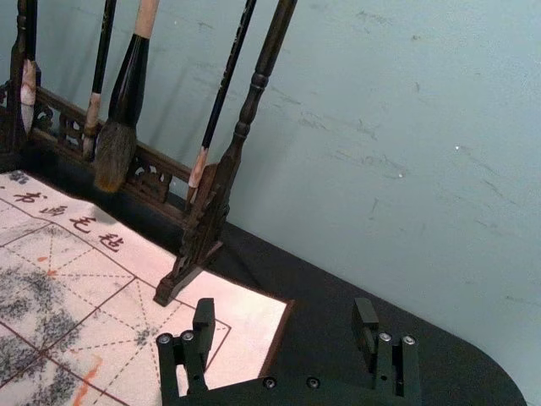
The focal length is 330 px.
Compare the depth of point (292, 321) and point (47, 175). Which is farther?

Point (47, 175)

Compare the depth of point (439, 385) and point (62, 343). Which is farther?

Point (439, 385)

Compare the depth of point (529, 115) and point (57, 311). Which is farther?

Point (529, 115)

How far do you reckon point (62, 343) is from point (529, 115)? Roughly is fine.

~45 cm

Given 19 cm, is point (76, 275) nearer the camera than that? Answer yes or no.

No

